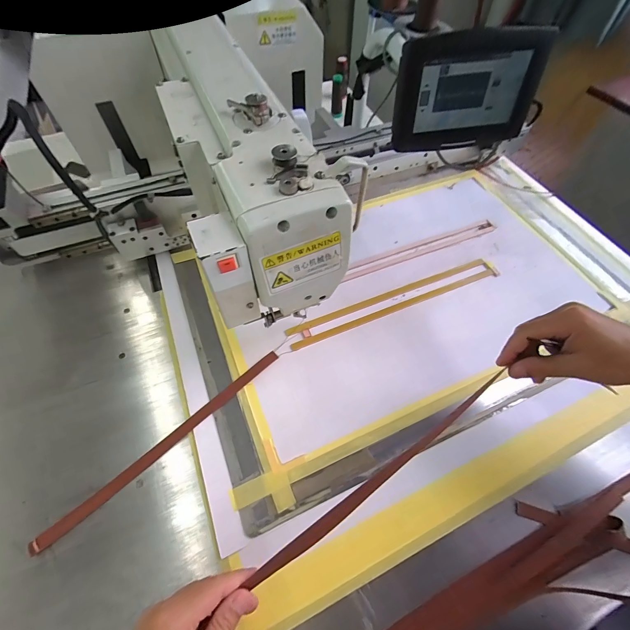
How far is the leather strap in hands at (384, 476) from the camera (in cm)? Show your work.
Edge pixels: (242, 588), (498, 378)
True span: about 35.3 cm
Apparent span = sqrt((498 - 242)^2 + (588 - 378)^2) = 331 px
Focal length: about 320 px
Depth = focal length * true span / apparent span = 320 * 35.3 / 331 = 34.1 cm
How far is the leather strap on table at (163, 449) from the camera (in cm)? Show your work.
Edge pixels: (29, 553), (278, 355)
True span: about 42.2 cm
Apparent span = sqrt((278 - 29)^2 + (553 - 355)^2) = 318 px
Depth = focal length * true span / apparent span = 320 * 42.2 / 318 = 42.5 cm
